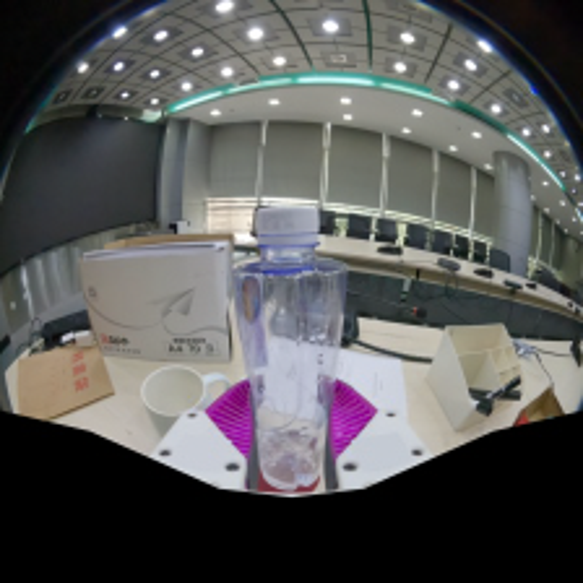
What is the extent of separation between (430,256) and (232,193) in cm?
439.0

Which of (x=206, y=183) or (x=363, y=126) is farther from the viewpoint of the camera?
(x=206, y=183)

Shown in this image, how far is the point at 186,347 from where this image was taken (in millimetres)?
382

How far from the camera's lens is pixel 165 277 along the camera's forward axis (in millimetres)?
323

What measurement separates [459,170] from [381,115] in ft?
9.180

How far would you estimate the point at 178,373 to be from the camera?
24.7cm

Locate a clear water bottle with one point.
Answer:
(287,334)

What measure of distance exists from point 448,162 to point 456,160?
33.6 cm

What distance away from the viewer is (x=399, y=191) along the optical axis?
4.457 meters

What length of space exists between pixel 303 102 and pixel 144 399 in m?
4.499

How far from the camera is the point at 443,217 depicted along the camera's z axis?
177.25 inches

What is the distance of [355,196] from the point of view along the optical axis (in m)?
4.634

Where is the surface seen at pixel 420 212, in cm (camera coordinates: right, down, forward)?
(303.0, -186.1, 456.3)

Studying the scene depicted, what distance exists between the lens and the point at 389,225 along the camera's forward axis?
4.472 m

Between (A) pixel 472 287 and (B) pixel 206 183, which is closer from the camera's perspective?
(A) pixel 472 287

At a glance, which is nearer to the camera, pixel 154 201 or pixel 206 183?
pixel 154 201

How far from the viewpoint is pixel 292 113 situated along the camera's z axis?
3.569m

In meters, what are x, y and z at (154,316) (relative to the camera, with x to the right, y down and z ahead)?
(-0.242, 0.045, 0.344)
